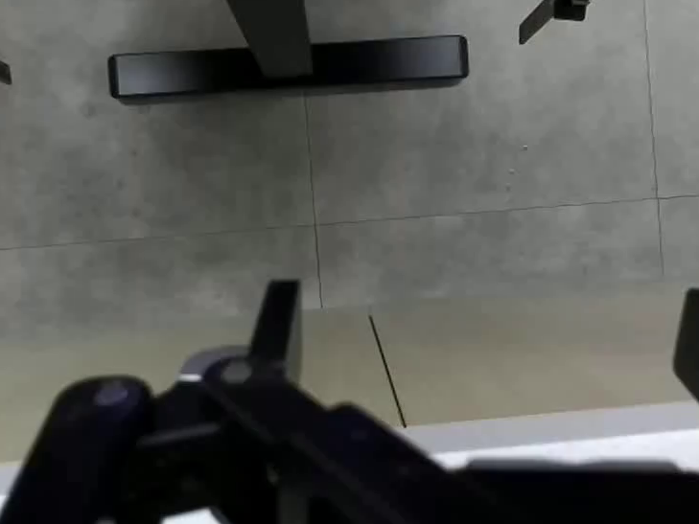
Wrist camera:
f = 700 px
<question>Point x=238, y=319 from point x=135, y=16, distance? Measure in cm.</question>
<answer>Around 55.0 cm.</answer>
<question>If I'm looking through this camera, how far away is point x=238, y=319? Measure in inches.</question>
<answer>The camera is 46.4 in from point x=238, y=319.</answer>
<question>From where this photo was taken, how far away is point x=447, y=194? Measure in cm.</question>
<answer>123.1 cm or so.</answer>
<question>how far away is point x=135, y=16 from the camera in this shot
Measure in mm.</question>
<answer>The depth is 1201 mm.</answer>
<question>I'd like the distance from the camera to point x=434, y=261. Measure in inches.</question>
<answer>48.6 in or so.</answer>
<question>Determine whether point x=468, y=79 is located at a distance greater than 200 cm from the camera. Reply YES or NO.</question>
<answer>NO.</answer>
